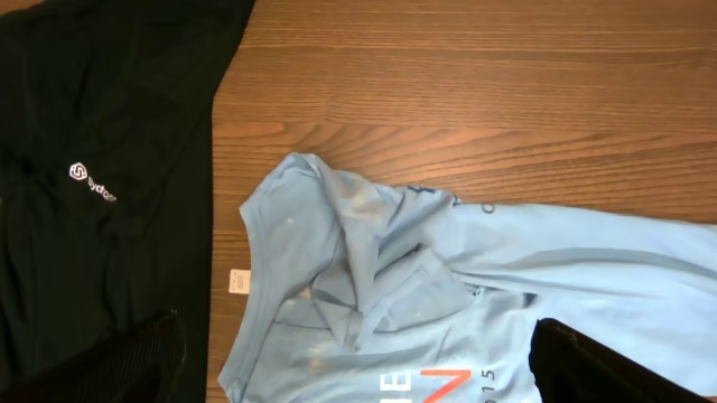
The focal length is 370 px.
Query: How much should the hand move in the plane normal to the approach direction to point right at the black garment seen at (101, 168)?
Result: left 27.9 centimetres / down 6.6 centimetres
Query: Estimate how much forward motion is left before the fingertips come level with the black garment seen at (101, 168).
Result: 29.4 centimetres
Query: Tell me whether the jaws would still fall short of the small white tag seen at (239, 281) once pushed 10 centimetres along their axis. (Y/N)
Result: Y
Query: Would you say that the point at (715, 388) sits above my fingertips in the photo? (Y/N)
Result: N
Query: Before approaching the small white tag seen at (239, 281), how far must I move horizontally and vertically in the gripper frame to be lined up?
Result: left 13.5 centimetres / down 18.6 centimetres
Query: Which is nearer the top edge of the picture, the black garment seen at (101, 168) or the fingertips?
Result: the black garment seen at (101, 168)
